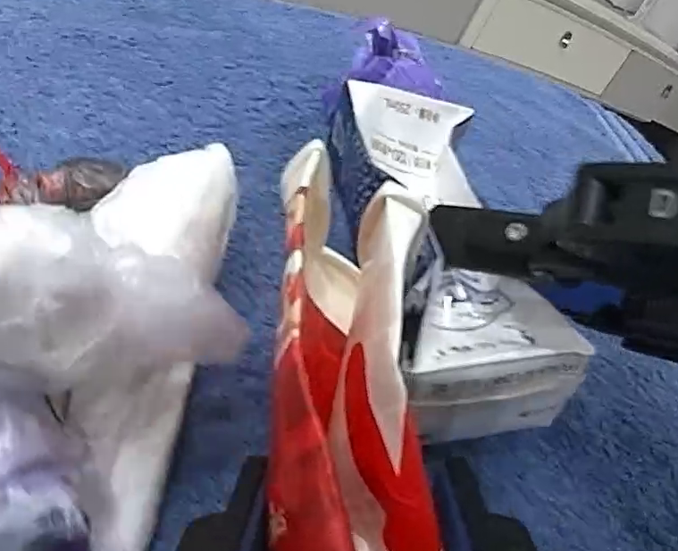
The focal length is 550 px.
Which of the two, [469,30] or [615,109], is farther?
[615,109]

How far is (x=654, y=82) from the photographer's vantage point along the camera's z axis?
1.598 m

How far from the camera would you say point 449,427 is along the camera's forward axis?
140 millimetres

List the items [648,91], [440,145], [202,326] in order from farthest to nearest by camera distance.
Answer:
[648,91] > [440,145] > [202,326]

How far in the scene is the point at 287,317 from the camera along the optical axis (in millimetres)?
117

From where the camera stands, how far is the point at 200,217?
140 mm

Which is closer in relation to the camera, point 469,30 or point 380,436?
point 380,436

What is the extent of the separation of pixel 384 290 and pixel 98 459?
7.2 centimetres

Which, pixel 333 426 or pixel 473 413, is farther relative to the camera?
pixel 473 413

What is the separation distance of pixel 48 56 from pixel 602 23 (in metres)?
1.614

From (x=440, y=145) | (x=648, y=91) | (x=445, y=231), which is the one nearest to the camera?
(x=445, y=231)

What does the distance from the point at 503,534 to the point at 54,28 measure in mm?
289

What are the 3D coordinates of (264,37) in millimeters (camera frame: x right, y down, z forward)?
(-42, -133, 286)

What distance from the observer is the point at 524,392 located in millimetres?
141

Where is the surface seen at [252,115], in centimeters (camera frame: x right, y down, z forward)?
(-3.8, -7.0, 23.3)

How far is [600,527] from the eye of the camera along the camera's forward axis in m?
0.152

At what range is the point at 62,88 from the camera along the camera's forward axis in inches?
8.11

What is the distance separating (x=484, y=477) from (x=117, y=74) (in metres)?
0.221

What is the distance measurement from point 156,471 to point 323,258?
0.064 m

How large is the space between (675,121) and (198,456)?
7.214ft

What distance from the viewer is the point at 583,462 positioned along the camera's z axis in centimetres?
16.8

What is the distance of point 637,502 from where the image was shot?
16.4 centimetres

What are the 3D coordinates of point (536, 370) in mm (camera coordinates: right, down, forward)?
(52, 24, 137)
